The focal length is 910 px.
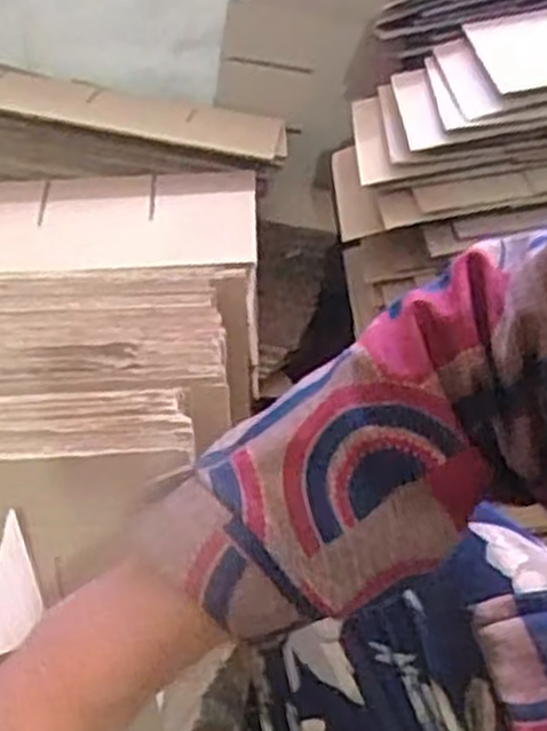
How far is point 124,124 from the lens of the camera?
78.2cm

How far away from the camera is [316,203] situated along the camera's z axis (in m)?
0.99

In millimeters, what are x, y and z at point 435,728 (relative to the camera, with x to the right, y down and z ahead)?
(77, 171, 412)

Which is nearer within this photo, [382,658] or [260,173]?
[382,658]

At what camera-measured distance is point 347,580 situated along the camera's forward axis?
33.2 centimetres

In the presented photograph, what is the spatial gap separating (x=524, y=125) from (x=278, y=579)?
1.486 feet

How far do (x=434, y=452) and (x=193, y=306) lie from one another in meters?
0.37

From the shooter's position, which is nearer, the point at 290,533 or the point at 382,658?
the point at 290,533

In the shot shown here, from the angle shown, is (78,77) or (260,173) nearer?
(260,173)

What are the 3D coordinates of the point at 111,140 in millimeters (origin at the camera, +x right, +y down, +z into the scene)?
(-136, -184, 783)

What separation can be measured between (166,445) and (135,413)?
0.04 metres

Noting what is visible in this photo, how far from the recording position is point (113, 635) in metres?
0.29

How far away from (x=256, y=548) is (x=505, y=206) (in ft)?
1.47

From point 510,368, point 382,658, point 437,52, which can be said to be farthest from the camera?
point 437,52

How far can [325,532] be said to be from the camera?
0.32 m

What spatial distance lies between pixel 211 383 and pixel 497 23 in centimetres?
38.1

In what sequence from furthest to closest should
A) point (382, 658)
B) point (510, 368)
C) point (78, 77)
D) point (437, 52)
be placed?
point (78, 77)
point (437, 52)
point (382, 658)
point (510, 368)

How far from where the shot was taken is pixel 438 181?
0.68 meters

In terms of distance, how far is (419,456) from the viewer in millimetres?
317

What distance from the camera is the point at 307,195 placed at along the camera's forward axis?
977mm

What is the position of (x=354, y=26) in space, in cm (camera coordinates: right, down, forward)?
(7.4, -30.8, 88.6)

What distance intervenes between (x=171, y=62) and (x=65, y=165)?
0.18m

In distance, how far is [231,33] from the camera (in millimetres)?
894
